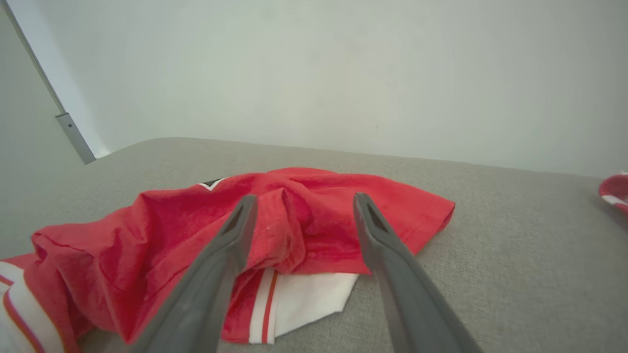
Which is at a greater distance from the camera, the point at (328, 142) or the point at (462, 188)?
The point at (328, 142)
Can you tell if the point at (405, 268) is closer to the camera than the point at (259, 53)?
Yes
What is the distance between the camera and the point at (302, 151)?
42.9 cm
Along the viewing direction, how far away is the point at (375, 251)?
8.1 cm
